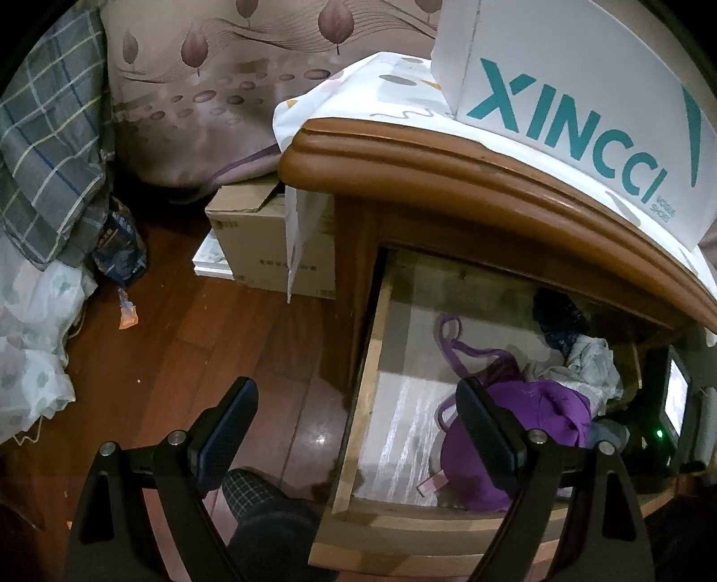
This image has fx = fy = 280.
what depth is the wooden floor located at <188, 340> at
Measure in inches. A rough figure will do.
22in.

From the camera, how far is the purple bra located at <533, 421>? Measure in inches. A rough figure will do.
7in.

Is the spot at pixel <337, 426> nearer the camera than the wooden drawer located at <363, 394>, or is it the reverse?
The wooden drawer located at <363, 394>.

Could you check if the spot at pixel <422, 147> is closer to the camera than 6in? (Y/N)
Y.

